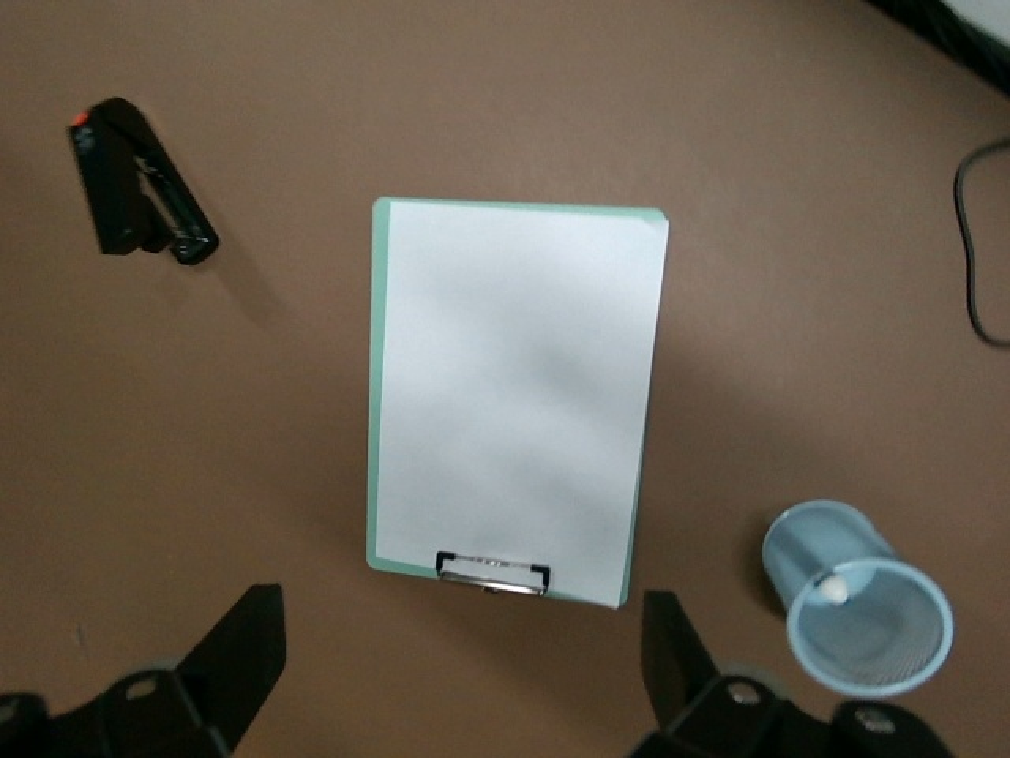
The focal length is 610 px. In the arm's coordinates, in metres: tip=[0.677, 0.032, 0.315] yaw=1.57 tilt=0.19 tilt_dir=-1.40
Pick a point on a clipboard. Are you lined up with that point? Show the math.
Clipboard: at (516, 308)
Where the gripper would land: (568, 398)
Gap right in the image ≈ -0.039 m
Gap up in the image ≈ 0.069 m
Image right, in the arm's axes = (cos(yaw), sin(yaw)) = (cos(1.57), sin(1.57)) = (0.001, 1.000)
Image up, in the arm's axes = (-sin(yaw), cos(yaw)) = (-1.000, 0.001)
Move = gap right * image right + gap up * image up = -0.039 * (0.001, 1.000) + 0.069 * (-1.000, 0.001) = (-0.069, -0.039) m
Goal = tip + move = (0.677, 0.032) + (-0.069, -0.039) = (0.608, -0.007) m
Length of the move = sqrt((-0.069)^2 + (-0.039)^2) = 0.079 m
Lined up (within 0.02 m)? 0.079 >= 0.02, so no
